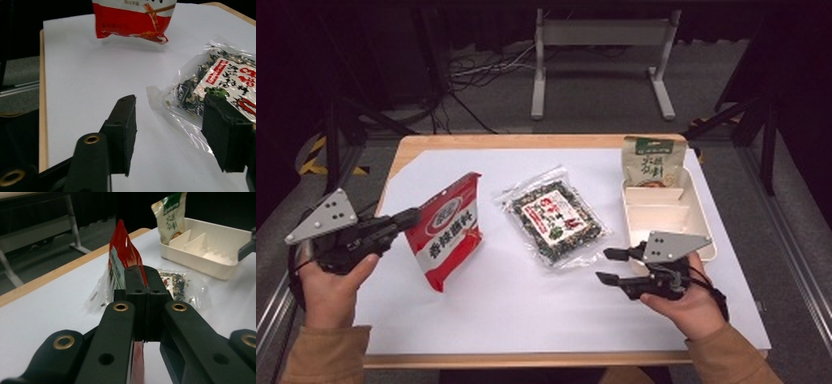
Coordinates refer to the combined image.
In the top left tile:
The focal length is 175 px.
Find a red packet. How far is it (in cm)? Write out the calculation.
Pixel: (134, 18)
Edge pixels: (95, 22), (169, 22)
Span in pixels = 169 - 95 = 74 px
True span ≈ 13.8 cm
Depth = focal length · true span / span in pixels = 175 · 13.8 / 74 = 32.6 cm
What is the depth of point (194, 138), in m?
0.221
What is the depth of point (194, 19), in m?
0.477
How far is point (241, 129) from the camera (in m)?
0.069
